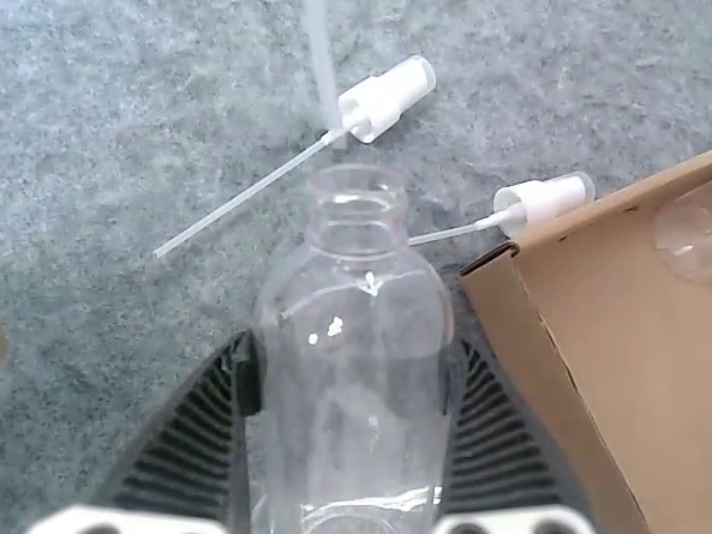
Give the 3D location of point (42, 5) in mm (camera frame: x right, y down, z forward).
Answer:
(-134, -112, 236)

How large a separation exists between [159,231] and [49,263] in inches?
1.60

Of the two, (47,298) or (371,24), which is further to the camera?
(371,24)

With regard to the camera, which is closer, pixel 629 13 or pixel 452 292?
pixel 452 292

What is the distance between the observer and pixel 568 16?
0.280 metres

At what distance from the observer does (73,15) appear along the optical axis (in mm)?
236

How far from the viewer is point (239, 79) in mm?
240

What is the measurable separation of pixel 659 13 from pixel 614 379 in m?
0.201

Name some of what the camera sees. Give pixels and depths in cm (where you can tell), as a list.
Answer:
- grey carpet (126, 120): 22.8 cm
- bottle (351, 324)
- cardboard box (606, 372): 26.9 cm

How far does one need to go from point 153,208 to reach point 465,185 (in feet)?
0.438

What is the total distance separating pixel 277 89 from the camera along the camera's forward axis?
24.2 centimetres

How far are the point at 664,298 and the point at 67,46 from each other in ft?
1.011

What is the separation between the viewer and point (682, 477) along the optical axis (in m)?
0.266

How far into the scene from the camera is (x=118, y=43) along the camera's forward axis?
0.775 ft

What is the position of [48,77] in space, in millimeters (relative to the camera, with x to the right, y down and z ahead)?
(-126, -78, 228)

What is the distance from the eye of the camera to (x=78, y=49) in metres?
0.233

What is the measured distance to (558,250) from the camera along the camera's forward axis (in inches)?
10.67
